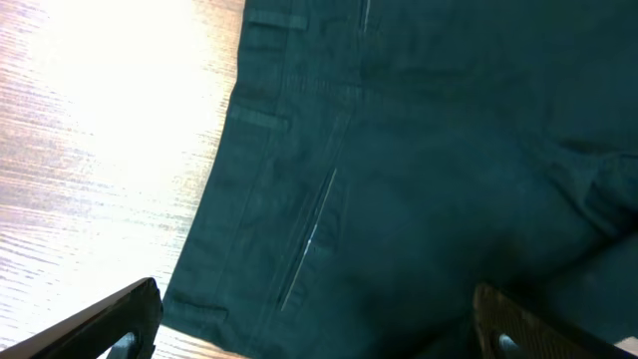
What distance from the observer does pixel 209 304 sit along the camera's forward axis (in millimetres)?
272

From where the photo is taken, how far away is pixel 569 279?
0.292m

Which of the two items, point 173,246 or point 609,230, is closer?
point 173,246

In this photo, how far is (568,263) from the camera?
0.300m

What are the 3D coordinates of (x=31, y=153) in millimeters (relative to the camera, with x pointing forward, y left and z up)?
(255, 230, 22)

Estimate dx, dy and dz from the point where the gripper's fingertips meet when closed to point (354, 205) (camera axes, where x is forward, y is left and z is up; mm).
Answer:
(185, -30, 11)

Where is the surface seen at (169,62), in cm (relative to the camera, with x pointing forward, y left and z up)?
(26.0, 12.1, 9.5)

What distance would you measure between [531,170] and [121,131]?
35.7cm

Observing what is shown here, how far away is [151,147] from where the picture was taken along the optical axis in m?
0.263

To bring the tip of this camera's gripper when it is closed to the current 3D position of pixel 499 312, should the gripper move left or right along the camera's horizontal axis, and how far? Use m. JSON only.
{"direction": "right", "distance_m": 0.047}

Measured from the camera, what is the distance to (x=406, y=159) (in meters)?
0.282

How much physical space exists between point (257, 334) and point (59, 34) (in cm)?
29.1

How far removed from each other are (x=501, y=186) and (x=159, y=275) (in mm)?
309

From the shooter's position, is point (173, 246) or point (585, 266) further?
point (585, 266)

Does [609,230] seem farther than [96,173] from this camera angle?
Yes

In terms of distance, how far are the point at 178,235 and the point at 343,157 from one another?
6.03 inches

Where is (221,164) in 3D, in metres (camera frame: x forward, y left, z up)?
(0.268, 0.082, 0.013)

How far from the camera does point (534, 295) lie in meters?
0.293

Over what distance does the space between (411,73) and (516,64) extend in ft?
0.321

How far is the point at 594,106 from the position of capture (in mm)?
295

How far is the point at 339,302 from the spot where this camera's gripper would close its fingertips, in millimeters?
202

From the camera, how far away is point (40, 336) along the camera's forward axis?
0.203ft

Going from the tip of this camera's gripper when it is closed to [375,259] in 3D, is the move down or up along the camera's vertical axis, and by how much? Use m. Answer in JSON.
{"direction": "down", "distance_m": 0.036}

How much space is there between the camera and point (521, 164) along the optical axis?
292mm

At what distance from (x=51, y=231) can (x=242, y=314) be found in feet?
0.557
